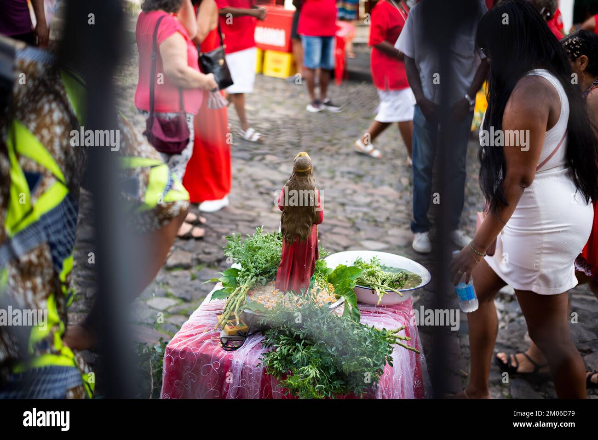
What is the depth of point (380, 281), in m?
2.625
